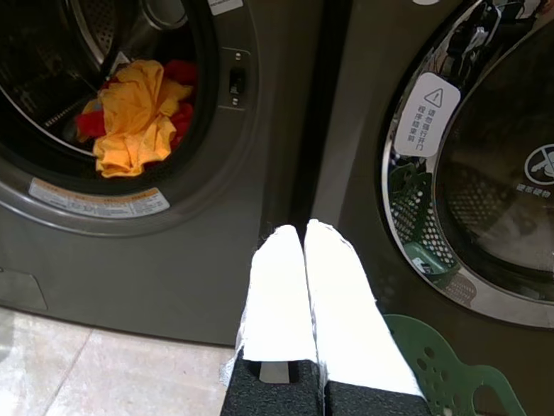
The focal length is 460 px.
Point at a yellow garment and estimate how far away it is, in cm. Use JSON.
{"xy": [140, 98], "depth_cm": 78.3}
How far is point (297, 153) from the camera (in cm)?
66.4
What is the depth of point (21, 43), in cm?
94.6
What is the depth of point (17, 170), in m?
0.767
